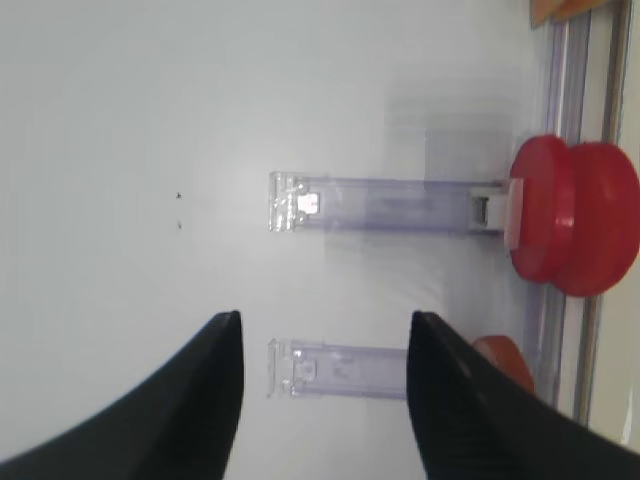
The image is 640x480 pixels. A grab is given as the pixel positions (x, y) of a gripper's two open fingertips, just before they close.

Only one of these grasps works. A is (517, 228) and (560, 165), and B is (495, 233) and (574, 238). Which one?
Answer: B

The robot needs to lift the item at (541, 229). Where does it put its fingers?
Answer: [[500, 251], [578, 140]]

